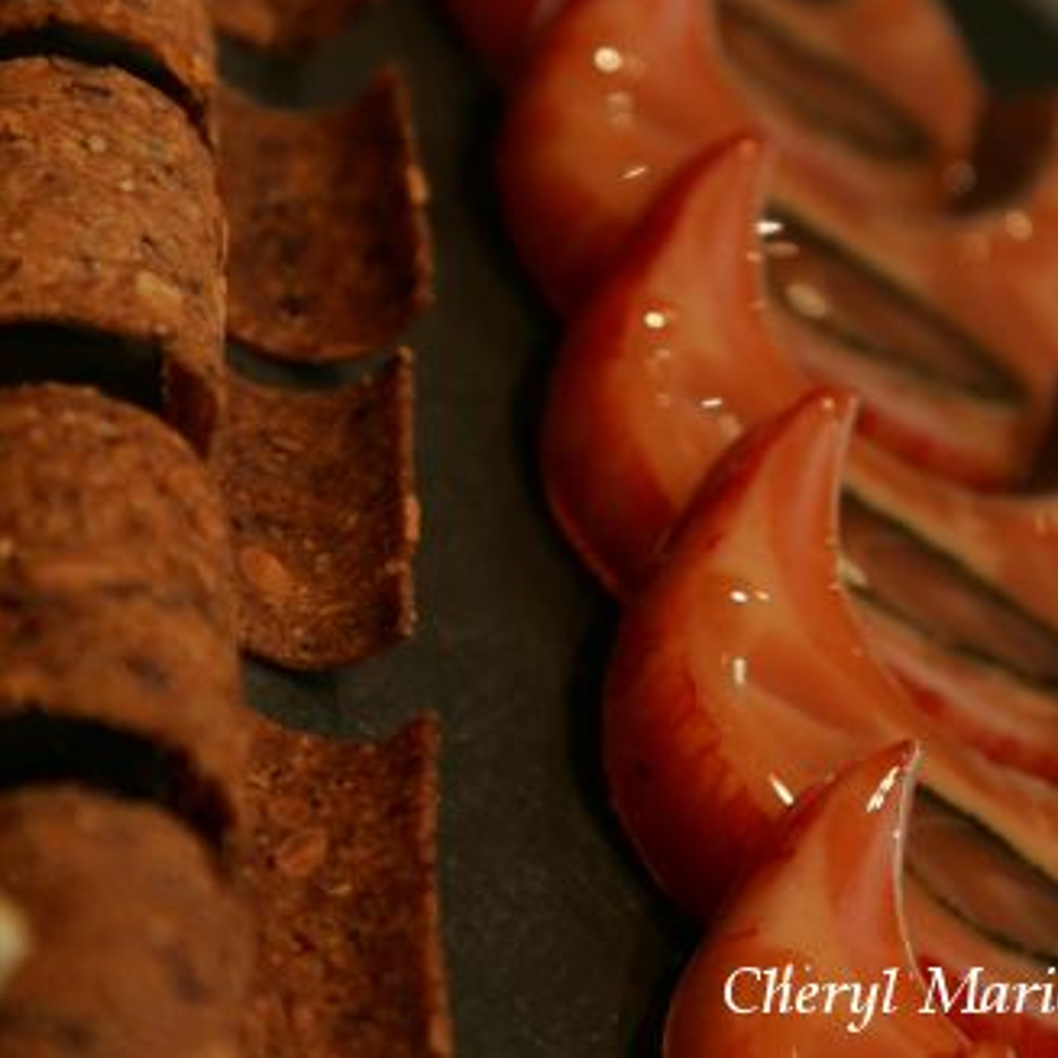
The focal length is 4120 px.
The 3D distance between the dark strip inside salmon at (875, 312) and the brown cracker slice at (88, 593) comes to 128 mm.
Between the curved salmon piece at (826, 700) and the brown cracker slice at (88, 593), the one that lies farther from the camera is the curved salmon piece.
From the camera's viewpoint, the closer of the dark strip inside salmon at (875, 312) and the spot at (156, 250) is the spot at (156, 250).
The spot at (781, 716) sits 333 mm from the camera.
